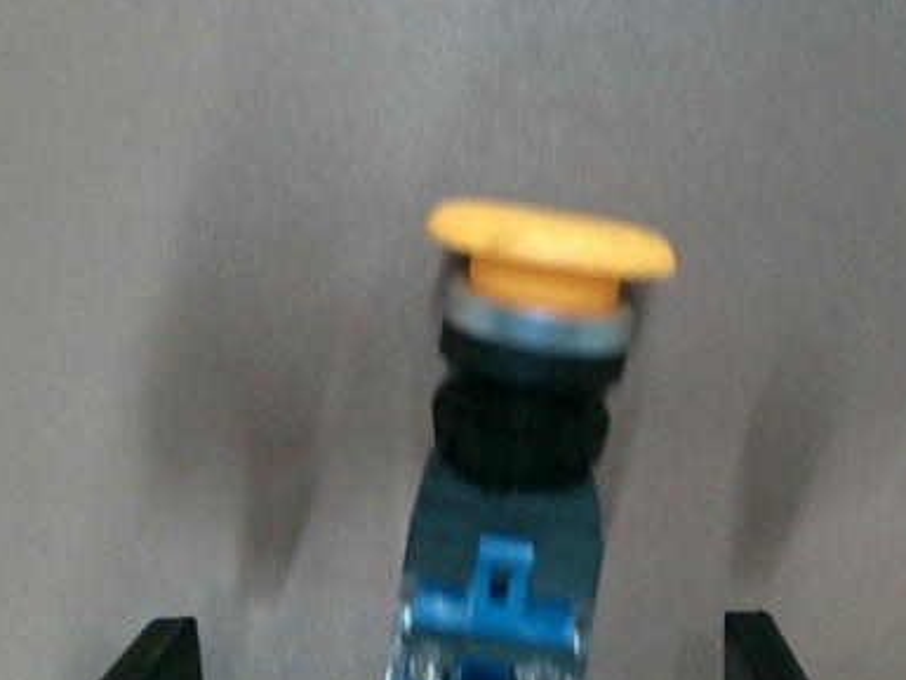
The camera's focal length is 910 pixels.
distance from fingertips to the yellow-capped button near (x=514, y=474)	0.04 m
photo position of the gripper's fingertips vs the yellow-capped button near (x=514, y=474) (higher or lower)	lower
